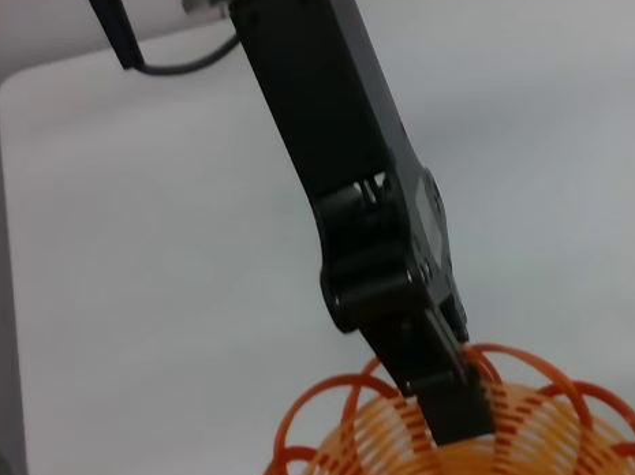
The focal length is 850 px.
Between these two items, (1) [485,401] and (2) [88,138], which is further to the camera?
(2) [88,138]

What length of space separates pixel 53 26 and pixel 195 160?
0.170 metres

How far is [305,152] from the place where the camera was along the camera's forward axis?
0.207 meters

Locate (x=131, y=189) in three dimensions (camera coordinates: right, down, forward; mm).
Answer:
(-113, -30, 512)

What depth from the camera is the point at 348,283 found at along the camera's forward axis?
0.197 metres

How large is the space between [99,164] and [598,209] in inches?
11.68

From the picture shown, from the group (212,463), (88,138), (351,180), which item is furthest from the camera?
(88,138)

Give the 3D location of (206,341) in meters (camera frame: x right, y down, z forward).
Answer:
(-0.058, 0.055, 0.444)

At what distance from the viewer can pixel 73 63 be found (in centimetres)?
58.1

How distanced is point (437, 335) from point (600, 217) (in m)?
0.300

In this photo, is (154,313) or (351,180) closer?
(351,180)

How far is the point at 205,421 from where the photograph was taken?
0.416 meters

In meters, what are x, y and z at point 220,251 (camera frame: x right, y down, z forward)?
(-0.055, 0.008, 0.478)

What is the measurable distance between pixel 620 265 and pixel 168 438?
0.250 metres

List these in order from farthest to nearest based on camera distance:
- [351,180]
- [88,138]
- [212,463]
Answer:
[88,138], [212,463], [351,180]

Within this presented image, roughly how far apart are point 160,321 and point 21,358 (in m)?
0.077

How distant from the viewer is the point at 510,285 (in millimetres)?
453

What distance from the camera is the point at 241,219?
490mm

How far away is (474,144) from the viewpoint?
0.521 metres

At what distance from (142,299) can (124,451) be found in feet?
0.291

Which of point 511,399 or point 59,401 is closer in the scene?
point 511,399

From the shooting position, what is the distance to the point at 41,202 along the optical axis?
1.680 ft

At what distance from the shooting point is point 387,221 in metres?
0.203
